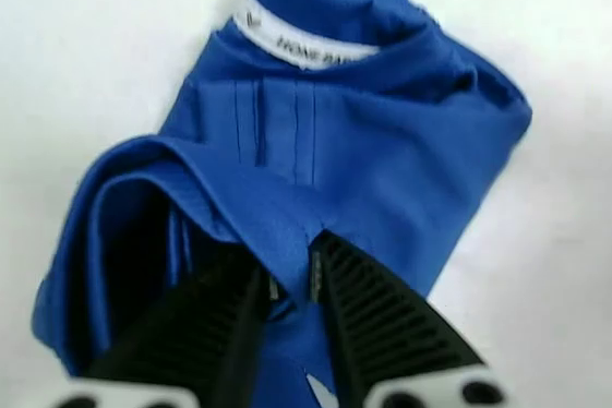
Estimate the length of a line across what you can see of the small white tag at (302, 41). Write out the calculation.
Real size ≈ 4.8 cm
Opposite edges: (234, 13), (349, 61)
Apparent size = sqrt((349 - 234)^2 + (61 - 13)^2) = 125 px
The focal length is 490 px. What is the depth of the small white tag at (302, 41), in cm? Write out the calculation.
Distance = focal length * real size / apparent size = 490 * 4.8 / 125 = 18.8 cm
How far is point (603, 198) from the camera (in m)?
0.194
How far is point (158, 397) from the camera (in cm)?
7.2
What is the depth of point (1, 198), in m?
0.216
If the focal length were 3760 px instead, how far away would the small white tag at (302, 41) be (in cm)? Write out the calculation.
Distance = focal length * real size / apparent size = 3760 * 4.8 / 125 = 144.4 cm
